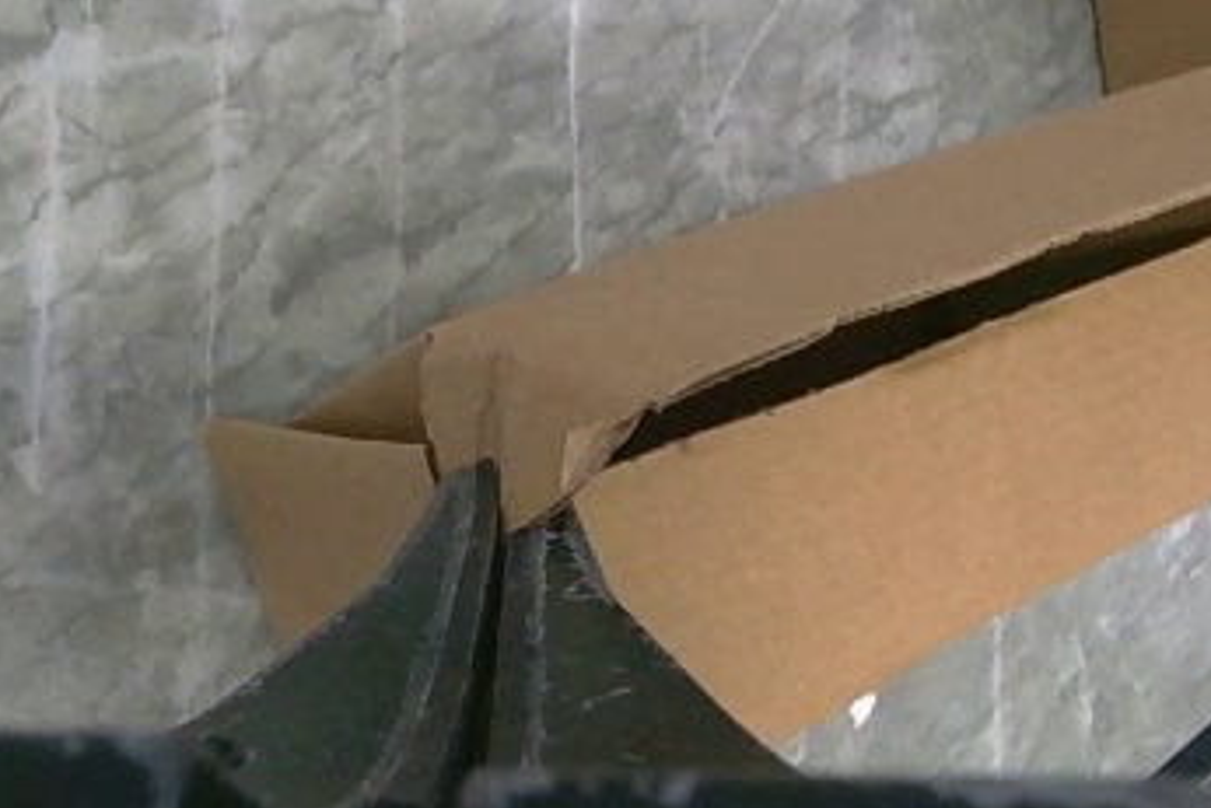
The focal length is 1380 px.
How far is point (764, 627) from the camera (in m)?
0.182
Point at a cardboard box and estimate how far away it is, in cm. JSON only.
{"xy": [848, 417], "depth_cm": 18.8}
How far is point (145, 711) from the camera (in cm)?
23.5
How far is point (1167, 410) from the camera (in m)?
0.222
